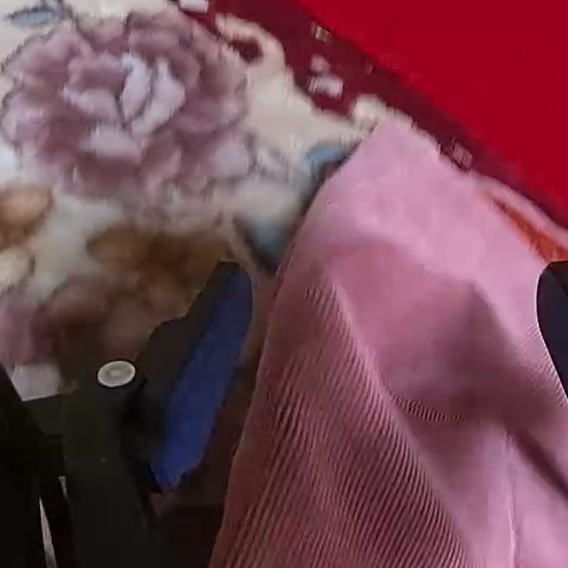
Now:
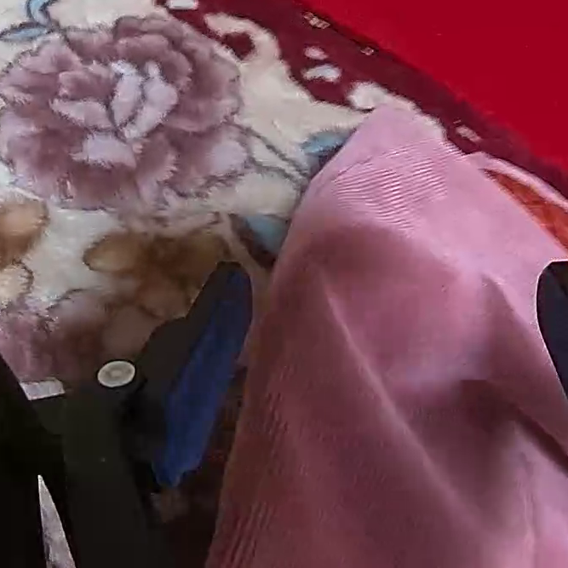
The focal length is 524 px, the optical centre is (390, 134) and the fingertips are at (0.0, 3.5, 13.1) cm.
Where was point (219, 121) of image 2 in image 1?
[225, 123]
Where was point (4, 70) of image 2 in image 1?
[15, 52]
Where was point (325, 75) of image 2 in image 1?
[329, 87]
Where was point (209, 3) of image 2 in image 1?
[219, 5]
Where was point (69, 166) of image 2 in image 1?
[76, 155]
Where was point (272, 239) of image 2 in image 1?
[275, 244]
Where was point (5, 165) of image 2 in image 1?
[12, 148]
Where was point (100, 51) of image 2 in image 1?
[112, 43]
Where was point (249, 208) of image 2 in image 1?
[253, 211]
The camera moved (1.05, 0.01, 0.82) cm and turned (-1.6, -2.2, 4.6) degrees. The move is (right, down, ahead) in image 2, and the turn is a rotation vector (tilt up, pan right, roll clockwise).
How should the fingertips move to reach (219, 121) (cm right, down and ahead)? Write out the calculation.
Same point in image 1: (225, 123)
Lens distortion: small
Without the rotation = (225, 123) rotated by (1.6, 2.2, -4.6) degrees = (246, 121)
Disparity in x = 246 - 219 = 27 px
Pixels from centre = 246 - 390 = -144 px
Depth = (focal length * move right - pixels from centre * move ahead) / disparity = (524 * 1.05 - (-144) * 0.82) / 27 = (550.2 - (-118.08)) / 27 = 668.28 / 27 = 24.8 cm
Right of the camera ≈ -8.4 cm
Down from the camera ≈ -0.7 cm
From the fingertips = (right, down, depth) - fingertips = (-8.4, -0.7, 24.8) - (0.0, 3.5, 13.1) = (-8.4, -4.2, 11.7) cm
Between the fingers? no
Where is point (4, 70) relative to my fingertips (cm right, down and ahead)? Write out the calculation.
Same point in image 1: (15, 52)
Lens distortion: too large to triangulate
Estimated depth ≈ 20.8 cm
Right of the camera ≈ -19.2 cm
Down from the camera ≈ -3.2 cm
From the fingertips = (right, down, depth) - fingertips = (-19.2, -3.2, 20.8) - (0.0, 3.5, 13.1) = (-19.2, -6.7, 7.7) cm
Between the fingers? no
